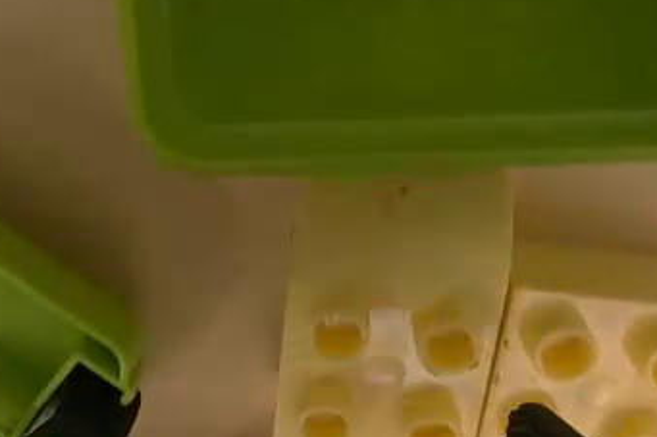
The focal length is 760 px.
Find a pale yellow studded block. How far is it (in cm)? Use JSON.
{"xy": [401, 262], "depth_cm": 11.1}
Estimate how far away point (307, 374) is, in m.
0.12
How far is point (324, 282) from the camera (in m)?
0.11
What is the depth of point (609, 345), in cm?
11.4
